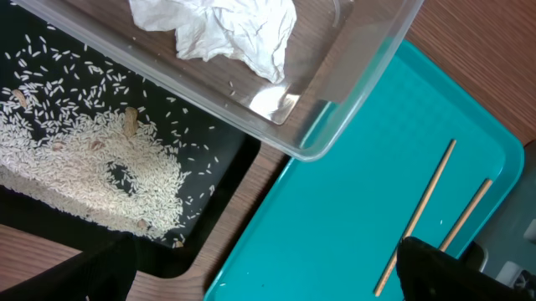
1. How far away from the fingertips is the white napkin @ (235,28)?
about 9.0 inches
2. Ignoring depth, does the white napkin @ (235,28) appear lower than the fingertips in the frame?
no
